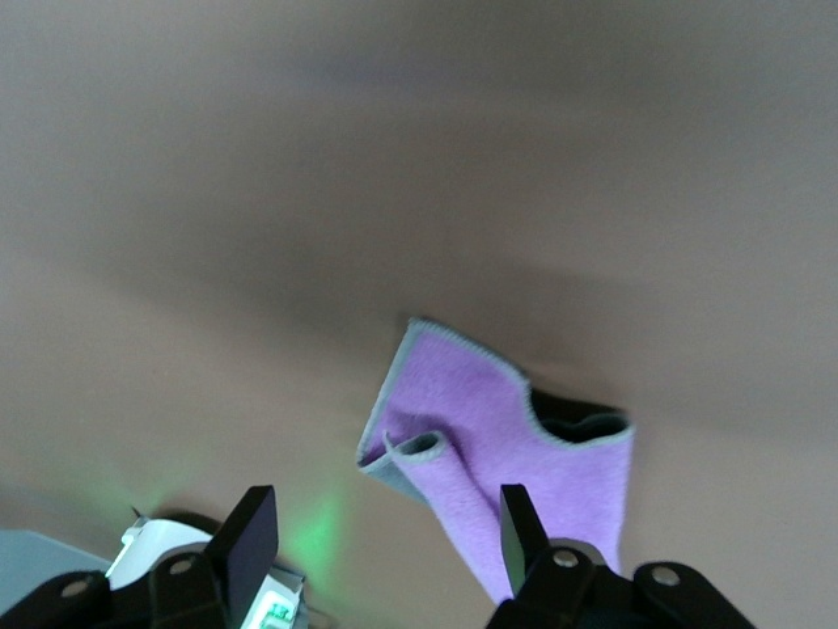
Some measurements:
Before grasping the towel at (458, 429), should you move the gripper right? yes
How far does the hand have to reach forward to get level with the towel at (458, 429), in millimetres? 93mm ahead.
